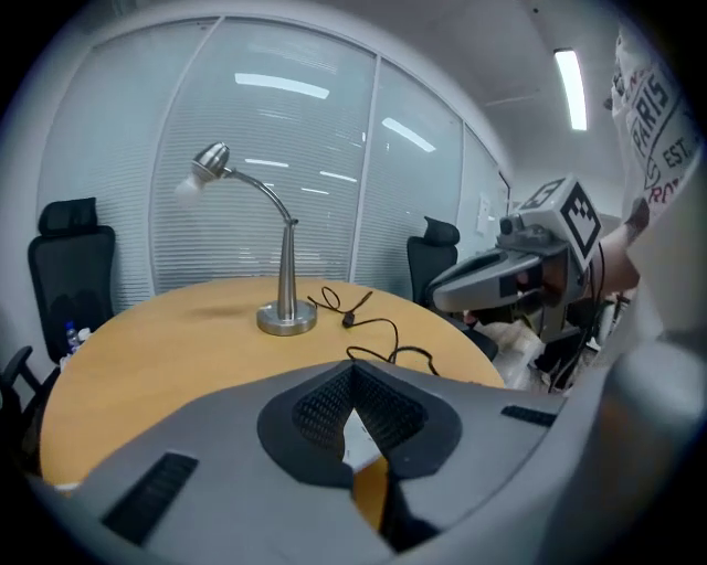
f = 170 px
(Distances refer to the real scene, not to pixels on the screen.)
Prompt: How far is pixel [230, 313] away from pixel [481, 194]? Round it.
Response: 249 centimetres

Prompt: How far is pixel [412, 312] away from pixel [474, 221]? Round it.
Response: 180 centimetres

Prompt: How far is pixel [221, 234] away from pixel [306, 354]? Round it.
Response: 72 centimetres

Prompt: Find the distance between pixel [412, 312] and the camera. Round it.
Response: 54 centimetres

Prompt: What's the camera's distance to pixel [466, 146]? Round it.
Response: 126 centimetres

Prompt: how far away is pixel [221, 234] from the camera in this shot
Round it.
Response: 64 centimetres

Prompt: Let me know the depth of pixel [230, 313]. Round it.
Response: 38 centimetres

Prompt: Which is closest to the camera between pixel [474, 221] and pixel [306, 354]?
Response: pixel [306, 354]

